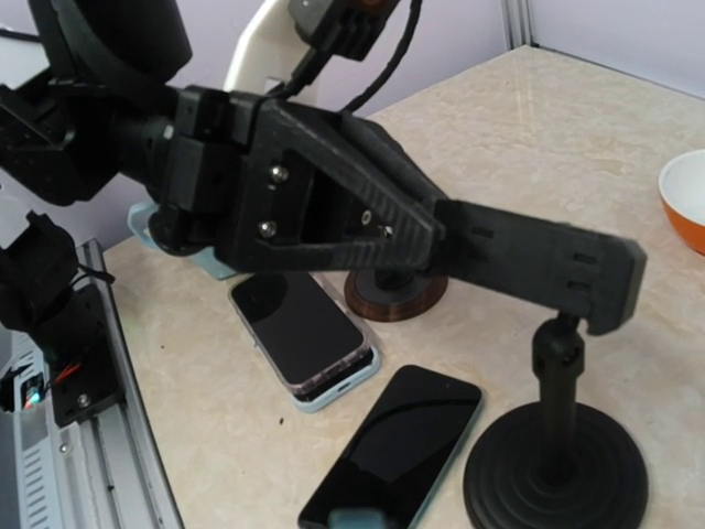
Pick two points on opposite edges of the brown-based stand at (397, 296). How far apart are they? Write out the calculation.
Physical span ≈ 8.5 cm
Edge pixels: (345, 296), (442, 296)
Span in the image = 442 - 345 = 97 px
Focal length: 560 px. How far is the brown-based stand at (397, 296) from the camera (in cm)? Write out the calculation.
Depth = focal length × physical span / span in the image = 560 × 8.5 / 97 = 49.1 cm
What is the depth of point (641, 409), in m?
0.344
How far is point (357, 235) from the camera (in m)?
0.232
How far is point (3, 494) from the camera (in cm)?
41.8
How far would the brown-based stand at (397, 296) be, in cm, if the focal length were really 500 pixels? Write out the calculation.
Depth = focal length × physical span / span in the image = 500 × 8.5 / 97 = 43.8 cm
